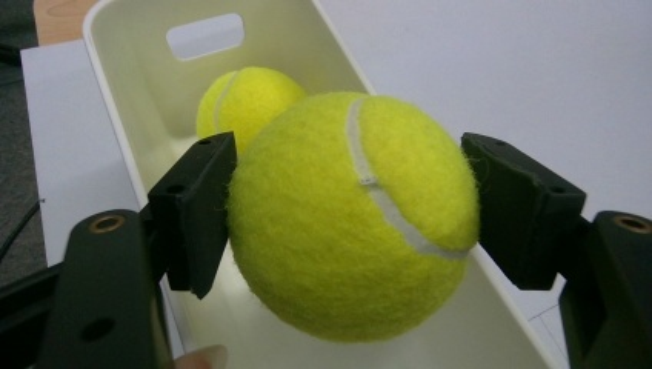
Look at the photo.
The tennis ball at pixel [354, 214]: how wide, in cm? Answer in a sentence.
From the image, the width of the tennis ball at pixel [354, 214] is estimated at 6.5cm.
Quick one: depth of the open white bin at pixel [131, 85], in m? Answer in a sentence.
From where the picture was taken, the open white bin at pixel [131, 85] is about 0.164m away.
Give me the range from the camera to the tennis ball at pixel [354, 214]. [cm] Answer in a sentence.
Seen from the camera, the tennis ball at pixel [354, 214] lies at a depth of 7.3cm.
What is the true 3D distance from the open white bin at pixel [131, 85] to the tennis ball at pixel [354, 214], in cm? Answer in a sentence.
The Euclidean distance from the open white bin at pixel [131, 85] to the tennis ball at pixel [354, 214] measures 14.8cm.
